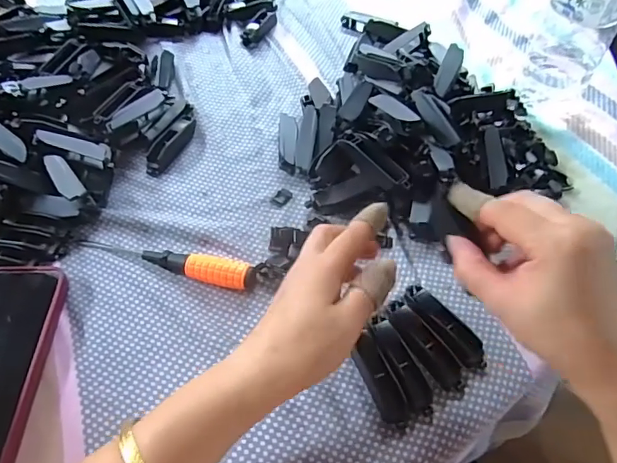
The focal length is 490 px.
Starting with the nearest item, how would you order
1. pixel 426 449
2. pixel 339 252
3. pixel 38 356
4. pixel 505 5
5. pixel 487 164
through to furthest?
pixel 339 252, pixel 426 449, pixel 38 356, pixel 487 164, pixel 505 5

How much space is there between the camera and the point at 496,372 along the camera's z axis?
1.138ft

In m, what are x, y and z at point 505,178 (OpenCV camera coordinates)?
(0.169, -0.045, 0.418)

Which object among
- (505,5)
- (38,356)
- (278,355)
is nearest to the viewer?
(278,355)

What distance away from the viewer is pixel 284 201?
44.6cm

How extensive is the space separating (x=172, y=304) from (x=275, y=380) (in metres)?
0.163

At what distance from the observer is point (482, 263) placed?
0.280m

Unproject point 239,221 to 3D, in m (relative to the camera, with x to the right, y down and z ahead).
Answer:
(-0.062, -0.009, 0.435)

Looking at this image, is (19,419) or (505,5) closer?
(19,419)

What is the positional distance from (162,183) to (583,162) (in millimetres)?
408

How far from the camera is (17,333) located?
357 millimetres

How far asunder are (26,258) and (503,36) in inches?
22.84

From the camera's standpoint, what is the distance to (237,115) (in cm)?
51.8

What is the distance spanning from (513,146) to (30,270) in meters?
0.432

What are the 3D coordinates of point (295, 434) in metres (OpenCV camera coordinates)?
(-0.009, 0.136, 0.325)

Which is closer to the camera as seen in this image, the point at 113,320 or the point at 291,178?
the point at 113,320

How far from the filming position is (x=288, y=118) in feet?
1.608

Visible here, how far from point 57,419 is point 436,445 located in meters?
0.257

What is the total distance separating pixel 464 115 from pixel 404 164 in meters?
0.087

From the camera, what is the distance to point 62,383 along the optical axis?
34.7 cm

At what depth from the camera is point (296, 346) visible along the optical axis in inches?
9.92

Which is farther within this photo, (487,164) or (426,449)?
(487,164)

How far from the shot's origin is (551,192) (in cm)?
43.5
